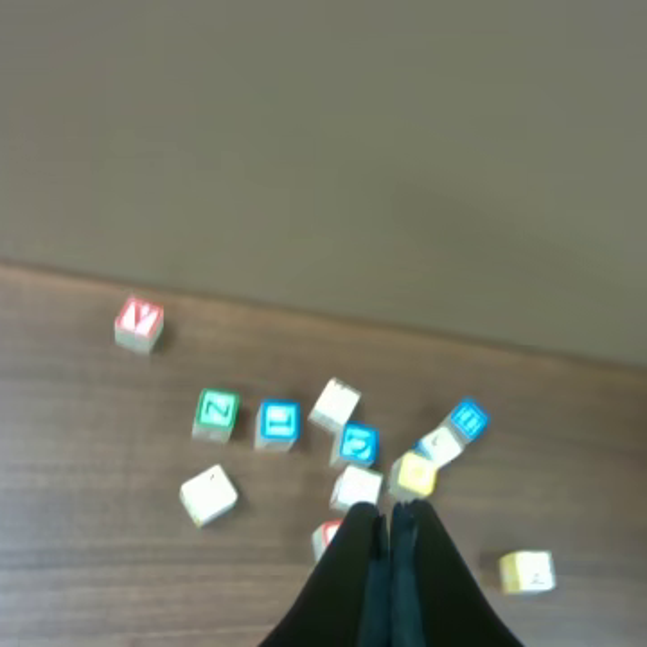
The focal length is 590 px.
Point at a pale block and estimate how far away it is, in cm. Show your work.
Pixel: (360, 482)
Edges: (335, 484), (378, 497)
Apparent size = √((378 − 335)² + (497 − 484)²) = 45 px
Actual size ≈ 3.6 cm
Depth = focal length × actual size / apparent size = 590 × 3.6 / 45 = 47.2 cm
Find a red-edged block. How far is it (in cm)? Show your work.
Pixel: (139, 320)
Edges: (127, 347), (150, 302)
Apparent size = √((150 − 127)² + (347 − 302)²) = 51 px
Actual size ≈ 4.2 cm
Depth = focal length × actual size / apparent size = 590 × 4.2 / 51 = 48.6 cm
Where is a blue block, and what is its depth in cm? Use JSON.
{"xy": [468, 419], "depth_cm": 53.7}
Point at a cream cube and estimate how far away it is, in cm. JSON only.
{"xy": [207, 495], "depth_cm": 42.9}
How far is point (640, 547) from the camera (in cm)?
56.2
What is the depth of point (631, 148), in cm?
41.3
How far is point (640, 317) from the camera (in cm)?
60.6
